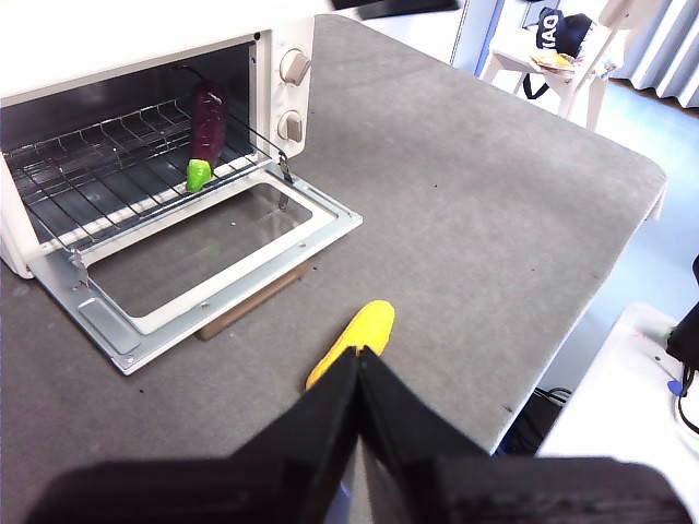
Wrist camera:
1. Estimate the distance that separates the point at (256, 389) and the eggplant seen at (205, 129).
28.7cm
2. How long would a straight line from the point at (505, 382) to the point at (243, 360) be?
25.4cm
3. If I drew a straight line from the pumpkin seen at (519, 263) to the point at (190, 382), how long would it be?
not in frame
